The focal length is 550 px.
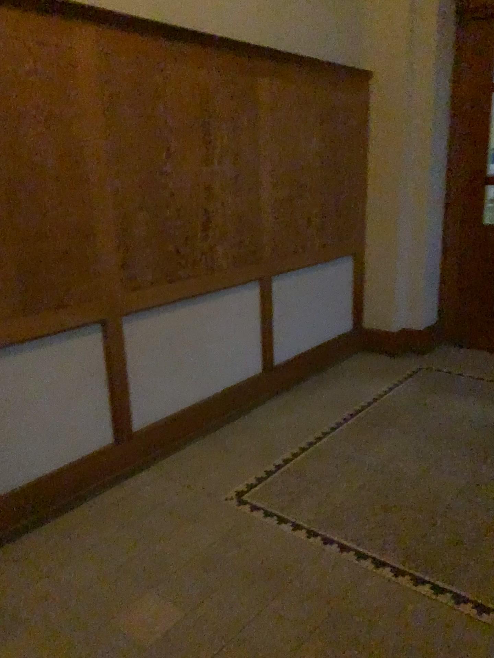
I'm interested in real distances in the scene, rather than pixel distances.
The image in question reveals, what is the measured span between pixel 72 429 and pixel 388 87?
3.42 m

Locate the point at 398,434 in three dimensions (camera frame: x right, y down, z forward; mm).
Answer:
(913, 673, 3287)

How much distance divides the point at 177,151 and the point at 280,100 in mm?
985

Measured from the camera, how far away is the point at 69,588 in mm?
2121

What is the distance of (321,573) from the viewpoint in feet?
7.09

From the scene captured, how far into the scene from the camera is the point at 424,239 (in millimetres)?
4613

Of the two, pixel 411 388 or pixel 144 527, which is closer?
pixel 144 527

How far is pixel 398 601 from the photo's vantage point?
2008 mm

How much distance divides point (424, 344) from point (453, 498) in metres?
2.31

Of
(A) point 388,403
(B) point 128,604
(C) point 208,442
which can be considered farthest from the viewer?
(A) point 388,403

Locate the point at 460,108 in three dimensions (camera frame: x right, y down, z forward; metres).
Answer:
(1.71, -1.71, 4.39)

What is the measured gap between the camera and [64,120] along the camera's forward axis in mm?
2355

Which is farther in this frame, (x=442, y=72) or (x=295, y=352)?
(x=442, y=72)

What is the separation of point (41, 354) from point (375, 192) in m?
3.04

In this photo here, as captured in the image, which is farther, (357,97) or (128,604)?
(357,97)

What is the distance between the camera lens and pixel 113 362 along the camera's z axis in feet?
9.08

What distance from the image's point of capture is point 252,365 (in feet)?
12.1

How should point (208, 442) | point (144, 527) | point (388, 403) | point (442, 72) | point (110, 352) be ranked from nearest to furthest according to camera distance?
point (144, 527)
point (110, 352)
point (208, 442)
point (388, 403)
point (442, 72)

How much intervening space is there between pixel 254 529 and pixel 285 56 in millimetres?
2801

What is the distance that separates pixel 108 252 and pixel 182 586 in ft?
4.93

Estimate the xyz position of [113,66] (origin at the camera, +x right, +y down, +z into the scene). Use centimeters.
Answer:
(-60, -116, 251)

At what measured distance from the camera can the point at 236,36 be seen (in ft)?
10.2

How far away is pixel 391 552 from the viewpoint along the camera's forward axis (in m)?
2.26
